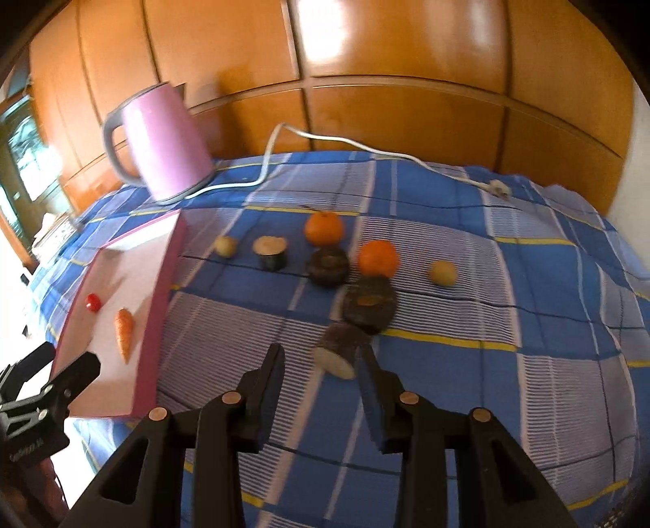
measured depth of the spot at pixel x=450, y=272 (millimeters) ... 205
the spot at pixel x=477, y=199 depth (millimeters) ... 269
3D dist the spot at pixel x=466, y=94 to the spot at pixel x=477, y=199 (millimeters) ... 224
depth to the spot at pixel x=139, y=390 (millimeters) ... 141
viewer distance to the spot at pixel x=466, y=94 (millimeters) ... 283
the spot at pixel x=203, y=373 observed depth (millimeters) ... 179
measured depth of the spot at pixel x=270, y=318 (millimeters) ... 213
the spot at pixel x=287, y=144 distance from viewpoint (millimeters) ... 465
